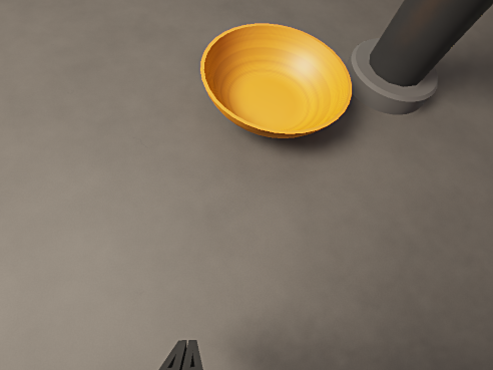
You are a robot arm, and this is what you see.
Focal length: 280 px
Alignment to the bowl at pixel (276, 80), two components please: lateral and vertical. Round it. 8 cm to the right, 20 cm up
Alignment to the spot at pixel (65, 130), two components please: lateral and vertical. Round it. 11 cm to the left, 14 cm up
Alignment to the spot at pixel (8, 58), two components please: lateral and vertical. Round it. 18 cm to the left, 21 cm up
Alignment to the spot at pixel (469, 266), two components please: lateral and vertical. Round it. 21 cm to the right, 3 cm up
